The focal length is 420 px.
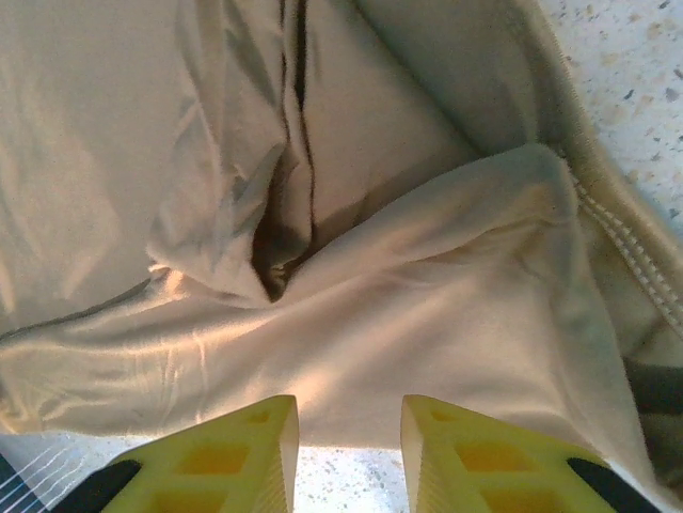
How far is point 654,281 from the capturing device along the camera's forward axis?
10.2 centimetres

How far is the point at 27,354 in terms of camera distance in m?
0.35

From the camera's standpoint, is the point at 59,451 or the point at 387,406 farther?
the point at 59,451

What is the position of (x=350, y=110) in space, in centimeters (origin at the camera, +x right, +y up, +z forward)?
(0.2, 4.3, 12.1)

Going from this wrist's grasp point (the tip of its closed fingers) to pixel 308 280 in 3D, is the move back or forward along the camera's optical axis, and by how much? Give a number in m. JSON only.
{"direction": "forward", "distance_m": 0.040}

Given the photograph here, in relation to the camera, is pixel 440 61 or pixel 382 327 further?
pixel 382 327

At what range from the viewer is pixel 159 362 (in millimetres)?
246

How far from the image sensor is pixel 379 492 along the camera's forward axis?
197mm

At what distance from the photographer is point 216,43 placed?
0.13 metres

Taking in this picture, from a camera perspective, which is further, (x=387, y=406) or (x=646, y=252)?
(x=387, y=406)

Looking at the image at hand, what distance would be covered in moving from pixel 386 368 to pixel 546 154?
0.10m

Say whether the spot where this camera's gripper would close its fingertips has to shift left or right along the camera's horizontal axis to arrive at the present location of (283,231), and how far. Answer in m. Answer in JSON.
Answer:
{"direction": "left", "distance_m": 0.021}

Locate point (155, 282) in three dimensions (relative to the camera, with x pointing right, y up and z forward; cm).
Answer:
(-9.1, -1.1, 20.2)

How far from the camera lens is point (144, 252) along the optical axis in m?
0.20

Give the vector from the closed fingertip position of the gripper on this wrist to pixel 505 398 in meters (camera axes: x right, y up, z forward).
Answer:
(0.049, -0.008, 0.035)

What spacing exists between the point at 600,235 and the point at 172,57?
14.4 centimetres

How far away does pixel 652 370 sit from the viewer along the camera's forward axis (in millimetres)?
110

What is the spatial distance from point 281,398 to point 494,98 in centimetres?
8.6

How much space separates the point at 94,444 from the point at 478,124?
428 mm

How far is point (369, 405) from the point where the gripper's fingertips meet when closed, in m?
0.09

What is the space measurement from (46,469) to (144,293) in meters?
0.48

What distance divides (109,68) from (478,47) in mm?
138

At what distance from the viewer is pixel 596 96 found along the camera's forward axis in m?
0.09

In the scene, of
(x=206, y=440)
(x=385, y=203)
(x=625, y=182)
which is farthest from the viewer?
(x=385, y=203)

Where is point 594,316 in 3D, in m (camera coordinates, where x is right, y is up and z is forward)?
(0.062, -0.014, 0.103)

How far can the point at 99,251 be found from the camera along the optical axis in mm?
223

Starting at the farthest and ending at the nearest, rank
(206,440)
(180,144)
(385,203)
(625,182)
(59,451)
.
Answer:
(59,451) → (180,144) → (385,203) → (625,182) → (206,440)
